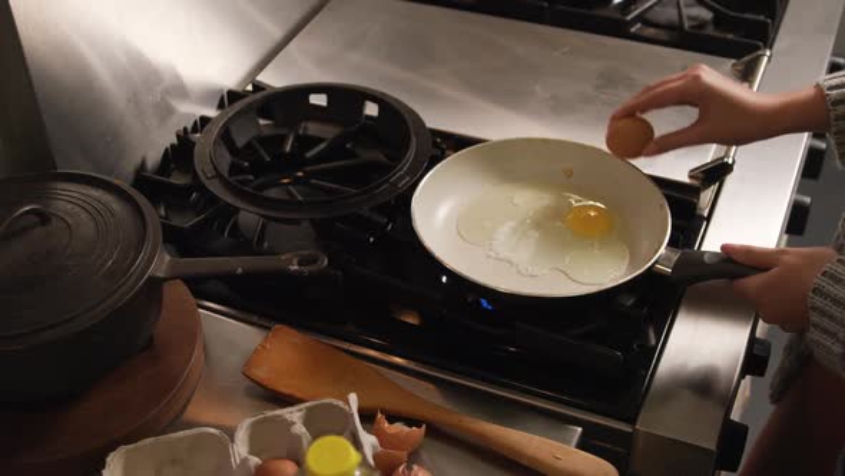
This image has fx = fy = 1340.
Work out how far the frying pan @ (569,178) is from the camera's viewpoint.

The camera is 141.6cm from the frying pan @ (569,178).

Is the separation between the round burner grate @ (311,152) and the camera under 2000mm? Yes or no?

Yes

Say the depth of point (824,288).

Maybe 118.8cm.

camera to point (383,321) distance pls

I'd estimate 127.7cm.

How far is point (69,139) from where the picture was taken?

Roughly 135.9cm from the viewpoint.

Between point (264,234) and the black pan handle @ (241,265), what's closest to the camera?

I'd say the black pan handle @ (241,265).

